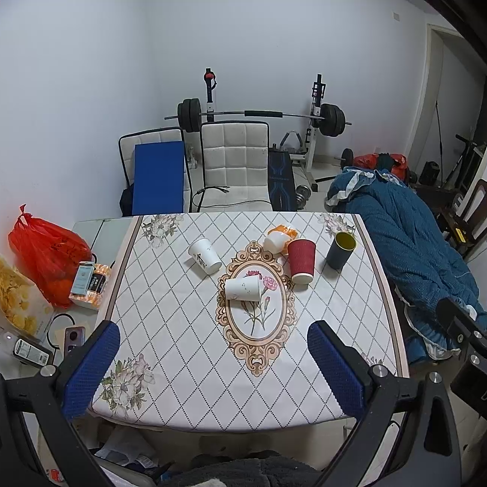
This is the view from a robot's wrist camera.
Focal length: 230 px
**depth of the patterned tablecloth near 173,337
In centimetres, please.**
57.4 cm.

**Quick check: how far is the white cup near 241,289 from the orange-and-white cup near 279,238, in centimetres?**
21.0 cm.

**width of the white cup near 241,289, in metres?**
0.060 m.

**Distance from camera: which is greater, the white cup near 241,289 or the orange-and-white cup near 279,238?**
The orange-and-white cup.

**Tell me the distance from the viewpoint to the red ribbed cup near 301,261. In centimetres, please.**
61.9 cm.

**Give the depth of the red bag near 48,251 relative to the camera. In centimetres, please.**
58.6 cm.

